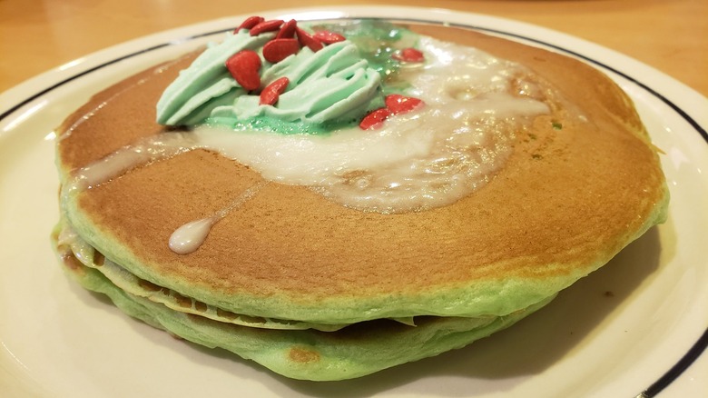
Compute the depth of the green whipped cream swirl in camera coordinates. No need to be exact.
Around 23 cm.
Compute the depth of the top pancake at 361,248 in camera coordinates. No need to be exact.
Around 19 cm.
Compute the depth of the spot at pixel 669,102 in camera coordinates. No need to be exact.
Around 28 cm.
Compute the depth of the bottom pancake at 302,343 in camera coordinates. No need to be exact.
Around 19 cm.
